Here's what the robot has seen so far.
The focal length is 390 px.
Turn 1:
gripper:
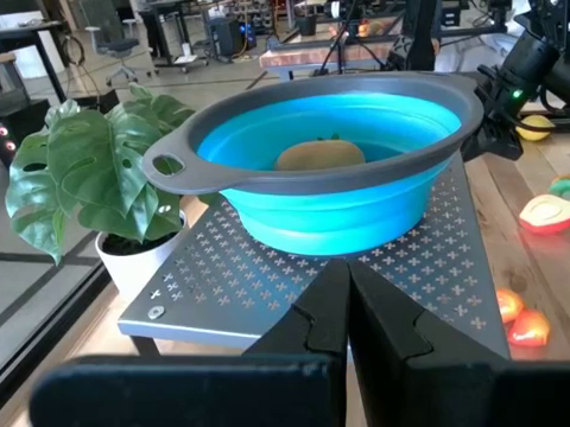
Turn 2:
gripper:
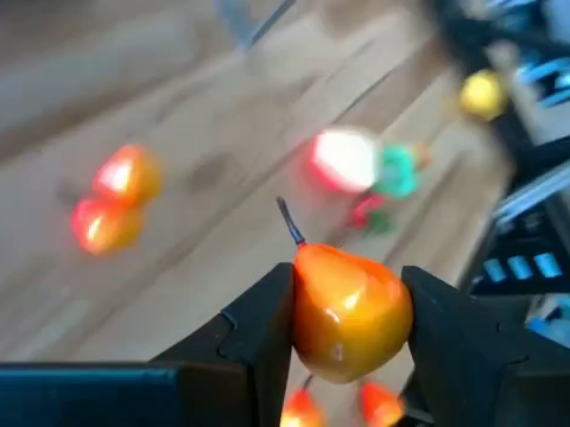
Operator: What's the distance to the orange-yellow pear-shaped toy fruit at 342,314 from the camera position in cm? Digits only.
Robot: 8.7
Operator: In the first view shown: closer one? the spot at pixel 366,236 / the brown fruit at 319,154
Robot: spot at pixel 366,236
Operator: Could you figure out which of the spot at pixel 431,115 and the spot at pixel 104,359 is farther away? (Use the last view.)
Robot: spot at pixel 431,115
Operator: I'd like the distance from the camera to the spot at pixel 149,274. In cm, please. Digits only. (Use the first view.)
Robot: 38.2
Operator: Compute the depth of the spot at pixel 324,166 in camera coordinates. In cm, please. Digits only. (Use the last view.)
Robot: 31.5
